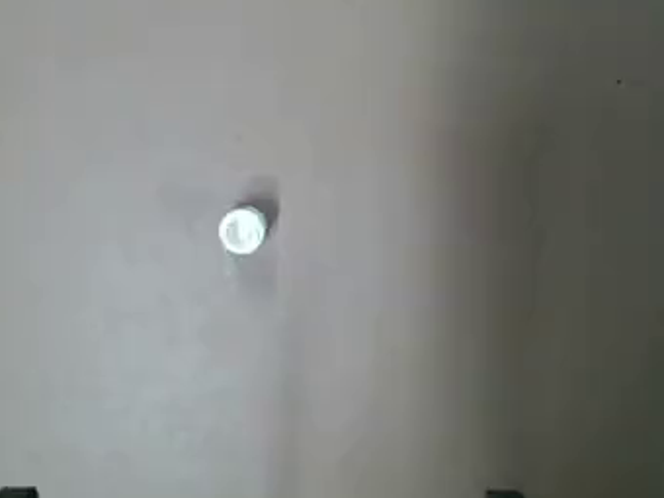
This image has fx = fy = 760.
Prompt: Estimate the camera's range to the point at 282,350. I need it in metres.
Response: 0.627 m

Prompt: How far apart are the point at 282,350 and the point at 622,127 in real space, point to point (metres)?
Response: 0.325 m

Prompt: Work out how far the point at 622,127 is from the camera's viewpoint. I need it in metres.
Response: 0.605 m

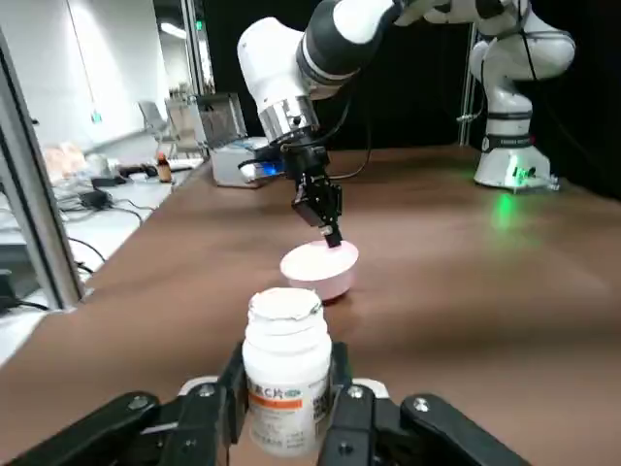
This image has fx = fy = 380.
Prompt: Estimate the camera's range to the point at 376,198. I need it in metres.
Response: 1.035 m

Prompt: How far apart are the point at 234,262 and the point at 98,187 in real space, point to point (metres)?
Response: 0.844 m

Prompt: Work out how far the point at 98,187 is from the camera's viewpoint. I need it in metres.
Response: 1.280 m

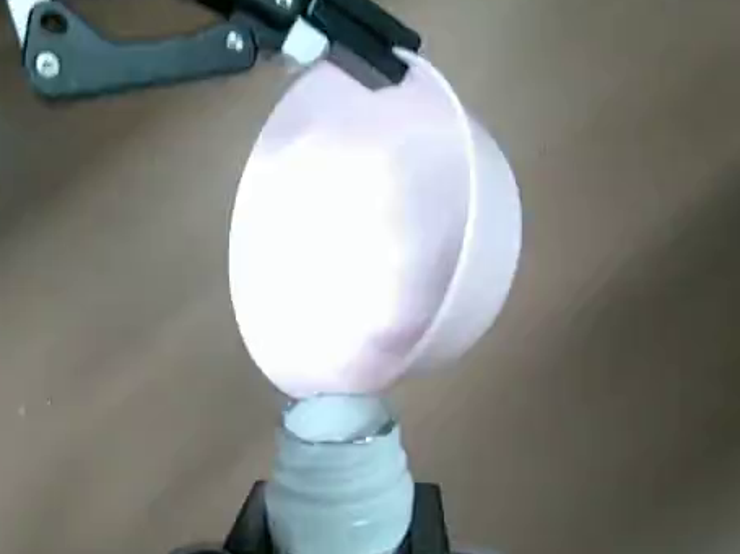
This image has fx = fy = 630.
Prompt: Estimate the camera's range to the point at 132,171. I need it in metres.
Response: 0.616 m

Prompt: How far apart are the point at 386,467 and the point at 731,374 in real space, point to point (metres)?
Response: 0.369 m

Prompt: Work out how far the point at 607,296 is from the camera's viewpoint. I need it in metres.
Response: 0.449 m

